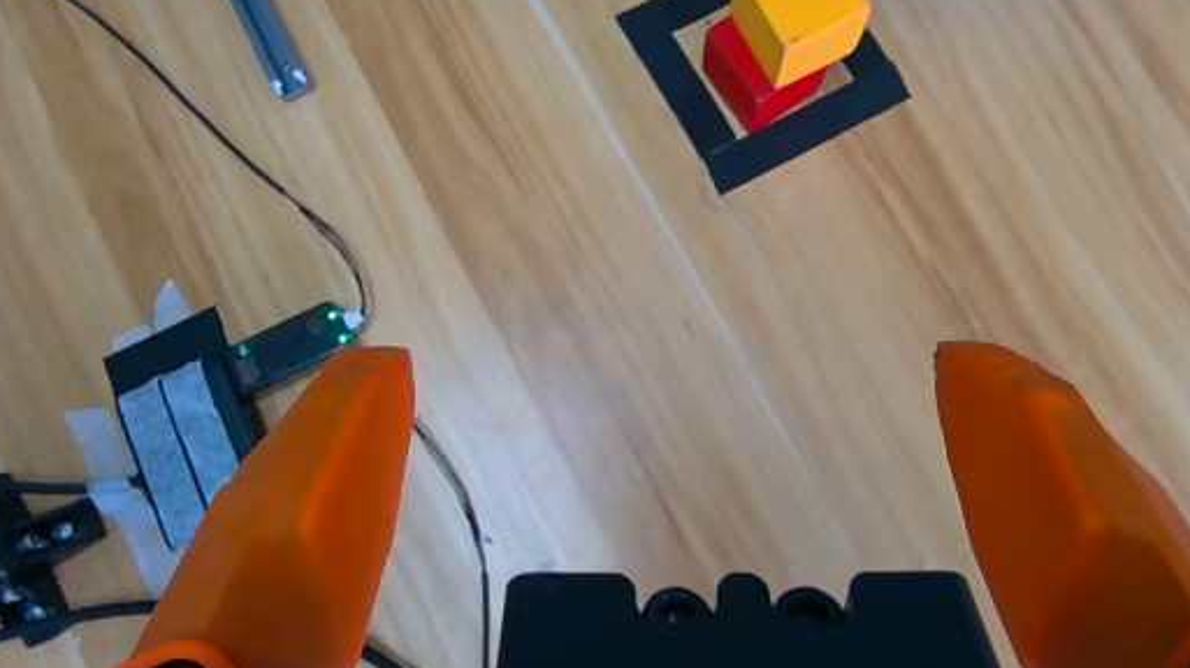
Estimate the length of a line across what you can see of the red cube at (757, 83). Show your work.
Actual size ≈ 4.8 cm
Edges: (703, 54), (797, 105)
Apparent size = sqrt((797 - 703)^2 + (105 - 54)^2) = 107 px
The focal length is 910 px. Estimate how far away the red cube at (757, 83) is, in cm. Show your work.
Distance = focal length * actual size / apparent size = 910 * 4.8 / 107 = 40.8 cm
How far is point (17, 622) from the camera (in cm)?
38.4
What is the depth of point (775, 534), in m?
0.397
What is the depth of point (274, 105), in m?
0.430
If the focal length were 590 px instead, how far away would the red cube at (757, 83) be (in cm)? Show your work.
Distance = focal length * actual size / apparent size = 590 * 4.8 / 107 = 26.5 cm
